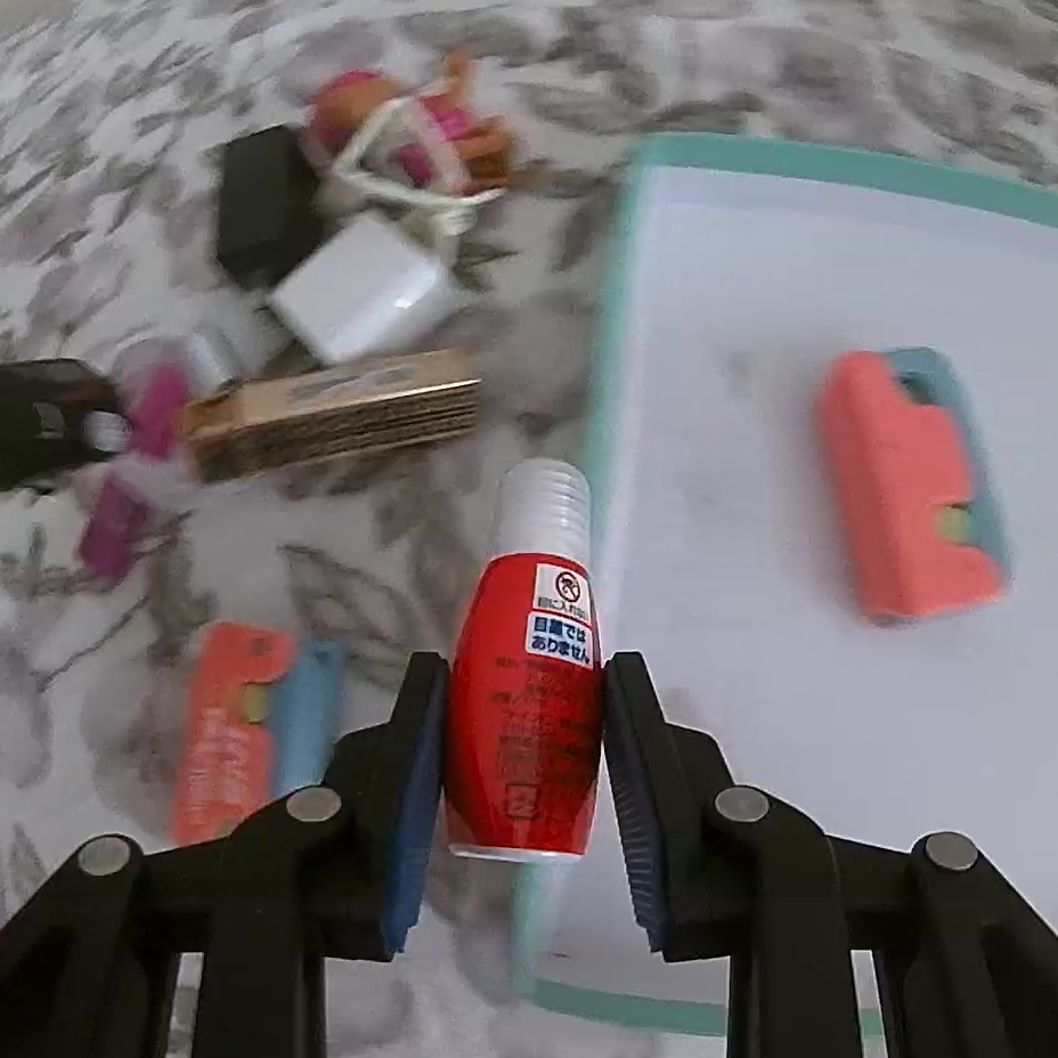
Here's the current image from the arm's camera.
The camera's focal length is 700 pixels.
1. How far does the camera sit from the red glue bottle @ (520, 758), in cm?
9.9 centimeters or so.
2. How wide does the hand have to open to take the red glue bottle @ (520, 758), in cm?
Best guess: 2.3 centimeters.
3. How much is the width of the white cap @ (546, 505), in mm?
It's about 17 millimeters across.
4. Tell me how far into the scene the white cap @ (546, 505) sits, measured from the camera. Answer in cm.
It's 12.8 centimeters away.
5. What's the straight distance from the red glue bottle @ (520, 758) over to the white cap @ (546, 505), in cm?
My estimate is 4.7 centimeters.
